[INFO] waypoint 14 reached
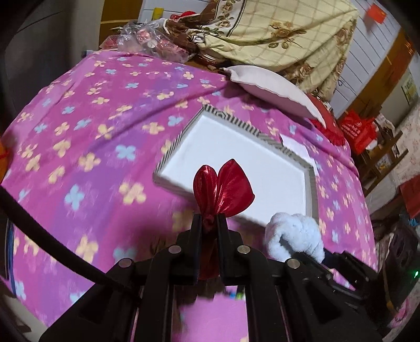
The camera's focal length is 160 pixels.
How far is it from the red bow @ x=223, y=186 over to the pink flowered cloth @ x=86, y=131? roughly 0.296 meters
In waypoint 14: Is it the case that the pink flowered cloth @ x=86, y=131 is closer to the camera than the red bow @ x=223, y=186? no
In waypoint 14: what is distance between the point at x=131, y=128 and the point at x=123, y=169 About 0.101 meters.
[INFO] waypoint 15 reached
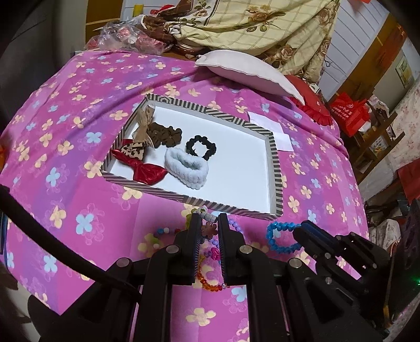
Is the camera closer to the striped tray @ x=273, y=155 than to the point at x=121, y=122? no
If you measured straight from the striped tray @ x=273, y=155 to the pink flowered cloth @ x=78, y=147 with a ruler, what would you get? It's about 0.442 meters.
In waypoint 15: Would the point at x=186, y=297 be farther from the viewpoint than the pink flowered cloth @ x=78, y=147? no
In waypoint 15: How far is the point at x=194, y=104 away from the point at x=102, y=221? Looks like 0.314 meters.
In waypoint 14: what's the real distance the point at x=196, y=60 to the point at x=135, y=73 It comes to 0.408 meters.
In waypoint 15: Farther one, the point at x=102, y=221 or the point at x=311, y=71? The point at x=311, y=71, it's more distant.
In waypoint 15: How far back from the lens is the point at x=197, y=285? 0.211 meters.
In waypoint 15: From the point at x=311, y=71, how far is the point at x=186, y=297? Close to 1.247 meters.
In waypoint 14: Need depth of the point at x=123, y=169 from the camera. The point at x=123, y=169 sits about 0.248 meters away.
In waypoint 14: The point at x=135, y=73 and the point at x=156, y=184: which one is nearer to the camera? The point at x=156, y=184 is in front.
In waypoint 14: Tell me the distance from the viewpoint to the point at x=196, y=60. The point at x=196, y=60 sits about 0.683 meters away.
